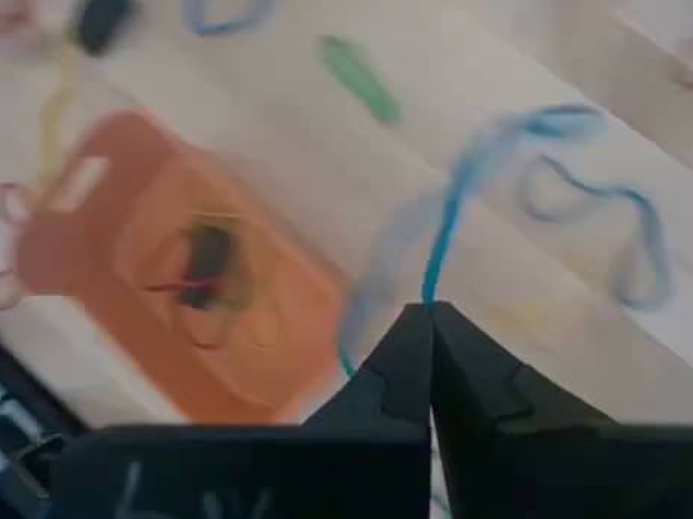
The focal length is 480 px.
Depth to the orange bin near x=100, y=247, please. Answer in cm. About 34.7 cm
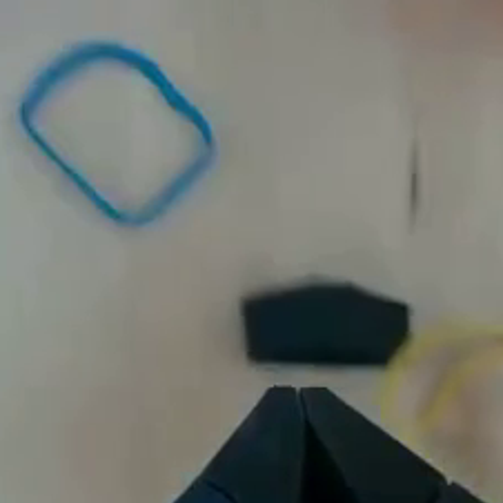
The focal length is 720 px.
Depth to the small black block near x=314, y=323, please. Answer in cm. About 22.9 cm
